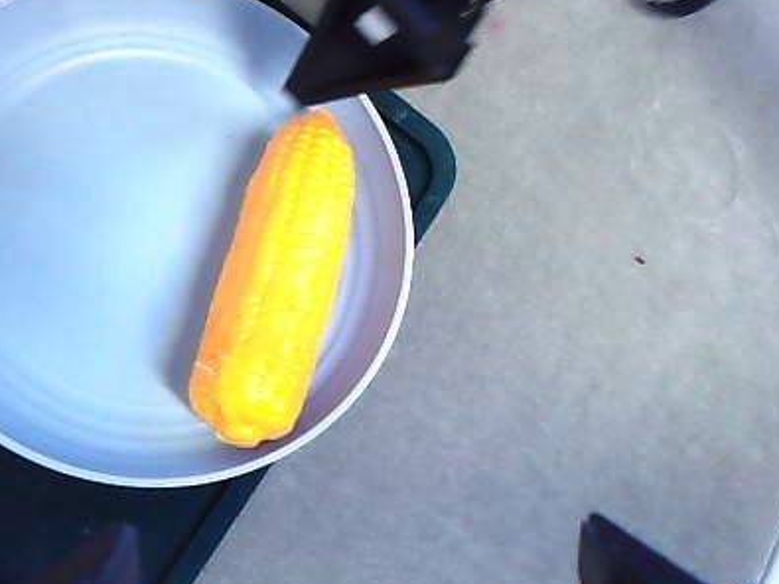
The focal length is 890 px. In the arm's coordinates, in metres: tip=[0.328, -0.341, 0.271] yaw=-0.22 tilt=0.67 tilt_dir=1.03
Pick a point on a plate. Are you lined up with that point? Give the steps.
Plate: at (12, 212)
Going straight down, the gripper lands at: (216, 567)
Offset right in the picture ≈ -0.085 m
Offset up in the picture ≈ 0.135 m
Picture right, in the arm's axes = (cos(yaw), sin(yaw)) = (cos(-0.22), sin(-0.22)) = (0.976, -0.218)
Picture up, in the arm's axes = (-sin(yaw), cos(yaw)) = (0.218, 0.976)
Move = offset right · picture right + offset up · picture up = -0.085 · (0.976, -0.218) + 0.135 · (0.218, 0.976) = (-0.054, 0.150) m
New position = tip + move = (0.328, -0.341) + (-0.054, 0.150) = (0.274, -0.191) m
Distance to move = √((-0.054)² + 0.150²) = 0.159 m
Lined up (within 0.02 m)? 0.159 ≥ 0.02, so no
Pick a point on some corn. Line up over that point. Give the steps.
Corn: at (281, 277)
Going straight down, the gripper lands at: (216, 567)
Offset right in the picture ≈ 0.016 m
Offset up in the picture ≈ 0.104 m
Picture right, in the arm's axes = (cos(yaw), sin(yaw)) = (cos(-0.22), sin(-0.22)) = (0.976, -0.218)
Picture up, in the arm's axes = (-sin(yaw), cos(yaw)) = (0.218, 0.976)
Move = offset right · picture right + offset up · picture up = 0.016 · (0.976, -0.218) + 0.104 · (0.218, 0.976) = (0.038, 0.098) m
New position = tip + move = (0.328, -0.341) + (0.038, 0.098) = (0.366, -0.243) m
Distance to move = √(0.038² + 0.098²) = 0.105 m
Lined up to begin with (within 0.02 m)? 0.105 ≥ 0.02, so no
